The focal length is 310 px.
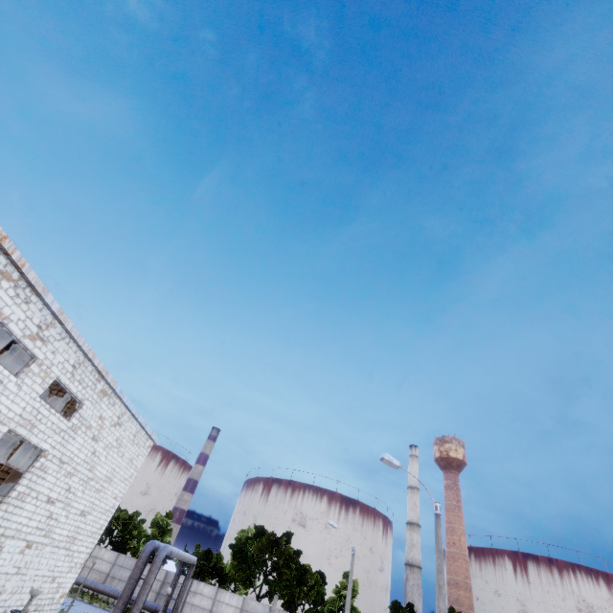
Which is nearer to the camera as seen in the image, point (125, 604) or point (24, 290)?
point (24, 290)

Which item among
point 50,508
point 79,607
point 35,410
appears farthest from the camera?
point 79,607

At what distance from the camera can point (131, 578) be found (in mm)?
20078

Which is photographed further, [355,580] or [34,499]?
[355,580]

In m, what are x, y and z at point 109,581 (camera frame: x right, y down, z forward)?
(-20.55, 28.75, 32.00)

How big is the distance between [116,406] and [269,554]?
27.3m

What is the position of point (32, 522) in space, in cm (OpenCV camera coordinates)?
(-1355, 1066, 1513)

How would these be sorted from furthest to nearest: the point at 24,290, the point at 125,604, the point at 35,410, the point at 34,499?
the point at 125,604
the point at 34,499
the point at 35,410
the point at 24,290

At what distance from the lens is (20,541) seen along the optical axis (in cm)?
1474

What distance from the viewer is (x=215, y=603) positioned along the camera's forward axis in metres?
31.5

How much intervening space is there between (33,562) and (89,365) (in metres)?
10.4

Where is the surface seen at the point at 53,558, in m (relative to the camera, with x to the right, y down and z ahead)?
(-14.15, 14.10, 17.12)

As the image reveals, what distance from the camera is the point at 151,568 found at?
20.5m

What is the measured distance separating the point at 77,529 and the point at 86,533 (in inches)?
54.3

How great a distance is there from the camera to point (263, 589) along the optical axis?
7881 cm

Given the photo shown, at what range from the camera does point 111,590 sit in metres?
29.5

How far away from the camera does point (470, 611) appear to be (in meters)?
56.3

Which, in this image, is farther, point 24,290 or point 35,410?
point 35,410

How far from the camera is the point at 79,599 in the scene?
93.0ft

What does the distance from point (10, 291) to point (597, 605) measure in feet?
445

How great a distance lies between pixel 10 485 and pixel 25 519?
1.98 m

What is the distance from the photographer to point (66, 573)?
18.5 meters

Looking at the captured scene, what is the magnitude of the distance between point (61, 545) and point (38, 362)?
12141 millimetres
